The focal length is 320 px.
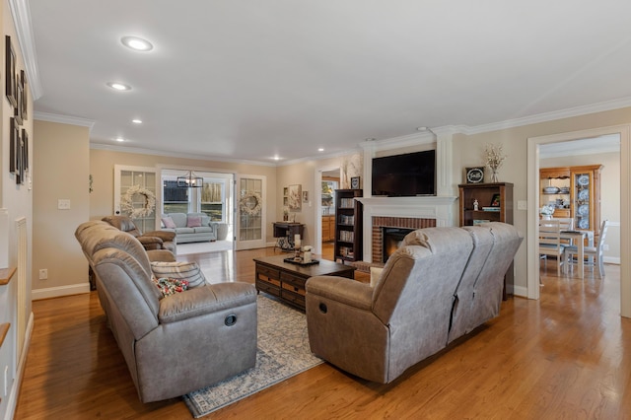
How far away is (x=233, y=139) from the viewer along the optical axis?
5.69 metres

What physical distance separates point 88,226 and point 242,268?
3417 millimetres

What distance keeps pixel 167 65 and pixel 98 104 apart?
1626 mm

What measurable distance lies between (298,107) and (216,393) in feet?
9.94

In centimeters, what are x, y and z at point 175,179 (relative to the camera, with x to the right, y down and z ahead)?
(-494, -106, 1146)

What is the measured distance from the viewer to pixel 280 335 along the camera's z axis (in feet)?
9.51

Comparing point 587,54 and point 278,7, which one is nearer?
point 278,7

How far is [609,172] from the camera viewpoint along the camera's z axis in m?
6.38

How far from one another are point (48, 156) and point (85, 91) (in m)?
1.34

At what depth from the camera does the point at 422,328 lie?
219 centimetres

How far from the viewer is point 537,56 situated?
99.3 inches

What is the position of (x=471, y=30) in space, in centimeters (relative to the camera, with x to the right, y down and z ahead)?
(104, -120, 215)

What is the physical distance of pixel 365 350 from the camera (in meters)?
2.06

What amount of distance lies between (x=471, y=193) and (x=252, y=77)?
3581mm

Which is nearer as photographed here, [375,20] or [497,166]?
[375,20]

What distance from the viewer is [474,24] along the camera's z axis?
6.84 ft

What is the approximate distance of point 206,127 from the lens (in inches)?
192

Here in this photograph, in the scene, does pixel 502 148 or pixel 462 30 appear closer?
pixel 462 30

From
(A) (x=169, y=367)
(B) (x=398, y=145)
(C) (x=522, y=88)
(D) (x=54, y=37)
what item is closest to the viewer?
(A) (x=169, y=367)

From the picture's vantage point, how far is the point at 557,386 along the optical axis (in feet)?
7.08

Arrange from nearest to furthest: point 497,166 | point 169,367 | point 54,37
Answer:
point 169,367 < point 54,37 < point 497,166

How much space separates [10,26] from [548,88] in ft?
13.9

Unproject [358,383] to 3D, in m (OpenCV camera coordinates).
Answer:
(0.29, 1.16, 2.17)
